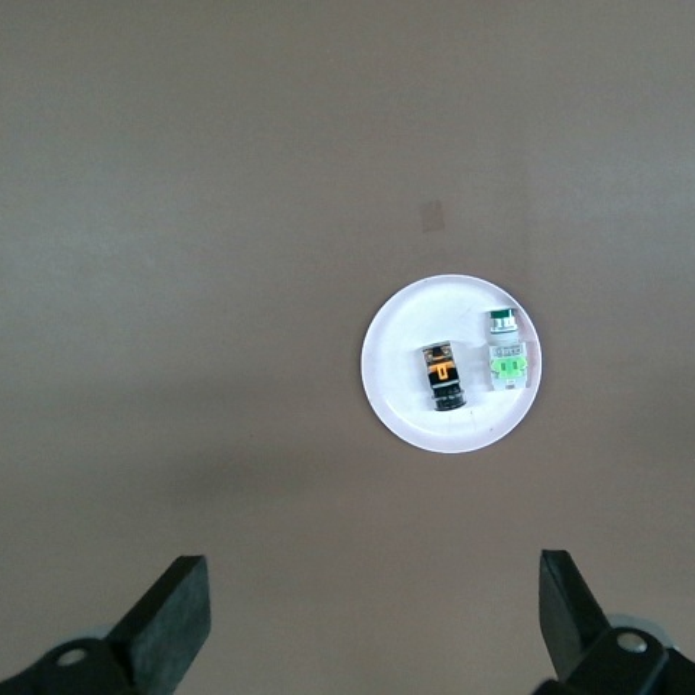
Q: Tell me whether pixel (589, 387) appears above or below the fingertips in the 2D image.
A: Pixel (589, 387) appears above the fingertips in the 2D image.
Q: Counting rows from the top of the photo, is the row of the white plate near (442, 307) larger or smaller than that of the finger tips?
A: The row number is smaller for the white plate near (442, 307).
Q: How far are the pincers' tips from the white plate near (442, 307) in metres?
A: My estimate: 0.434 m.
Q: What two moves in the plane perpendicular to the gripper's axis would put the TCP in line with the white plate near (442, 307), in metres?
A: It's 0.040 m to the right and 0.073 m up.
